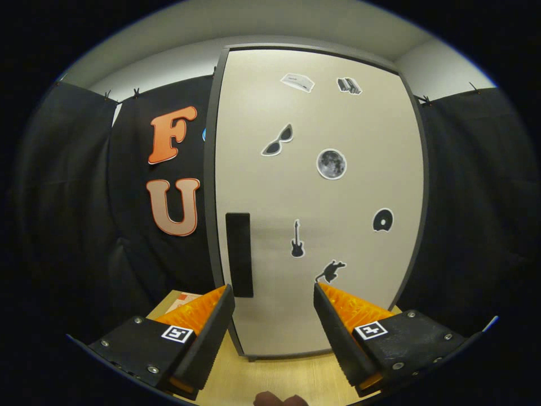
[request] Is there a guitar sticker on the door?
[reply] Yes, there's a guitar sticker on it.
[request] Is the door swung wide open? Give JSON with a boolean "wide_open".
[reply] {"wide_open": false}
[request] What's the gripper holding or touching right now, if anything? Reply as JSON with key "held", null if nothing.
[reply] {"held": null}
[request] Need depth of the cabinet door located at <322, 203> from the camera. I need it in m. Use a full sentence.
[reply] Relative to the camera, the cabinet door located at <322, 203> sits at a depth of 0.245 m.
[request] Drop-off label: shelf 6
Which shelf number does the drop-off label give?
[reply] The label gives shelf 6.
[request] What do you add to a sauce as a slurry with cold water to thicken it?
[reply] Cornstarch
